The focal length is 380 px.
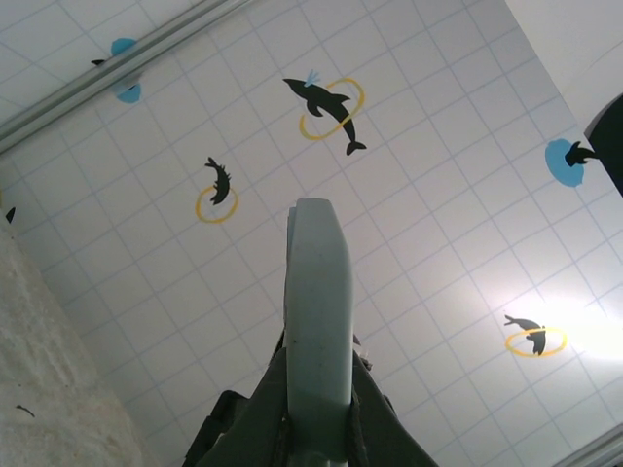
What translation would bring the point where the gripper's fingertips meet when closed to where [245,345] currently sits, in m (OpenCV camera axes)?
(-0.118, 0.167, 0.593)

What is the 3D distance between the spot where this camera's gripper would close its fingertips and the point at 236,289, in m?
0.611

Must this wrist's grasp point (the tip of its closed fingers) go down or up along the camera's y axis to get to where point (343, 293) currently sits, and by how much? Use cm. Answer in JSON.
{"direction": "up", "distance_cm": 2.2}

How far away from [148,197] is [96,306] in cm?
21.9

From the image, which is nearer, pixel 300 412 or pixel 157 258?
pixel 300 412

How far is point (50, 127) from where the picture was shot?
674 mm

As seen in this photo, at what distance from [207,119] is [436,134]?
0.416 meters

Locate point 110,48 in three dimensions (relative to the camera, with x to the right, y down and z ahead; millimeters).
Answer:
(-334, -313, 630)

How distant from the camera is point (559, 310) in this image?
703 mm

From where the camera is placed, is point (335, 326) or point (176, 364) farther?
point (176, 364)

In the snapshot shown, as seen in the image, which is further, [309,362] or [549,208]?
[549,208]

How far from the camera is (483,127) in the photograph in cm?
69.6

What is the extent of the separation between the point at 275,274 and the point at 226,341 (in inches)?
5.94

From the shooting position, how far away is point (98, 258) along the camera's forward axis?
68.2 centimetres

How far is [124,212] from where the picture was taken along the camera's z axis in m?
0.682

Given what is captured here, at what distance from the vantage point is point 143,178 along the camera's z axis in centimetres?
68.3

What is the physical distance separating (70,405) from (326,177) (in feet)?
1.709

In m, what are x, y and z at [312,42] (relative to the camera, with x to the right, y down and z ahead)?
(0.005, -0.349, 0.687)

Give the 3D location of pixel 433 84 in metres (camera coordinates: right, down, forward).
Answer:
(0.225, -0.276, 0.693)

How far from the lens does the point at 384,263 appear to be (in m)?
0.694

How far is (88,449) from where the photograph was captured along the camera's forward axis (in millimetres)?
502

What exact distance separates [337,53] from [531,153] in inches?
15.79

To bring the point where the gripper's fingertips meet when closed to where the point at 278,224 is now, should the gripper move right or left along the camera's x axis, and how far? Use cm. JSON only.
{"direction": "left", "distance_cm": 5.8}

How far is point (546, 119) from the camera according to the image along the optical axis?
0.699 metres
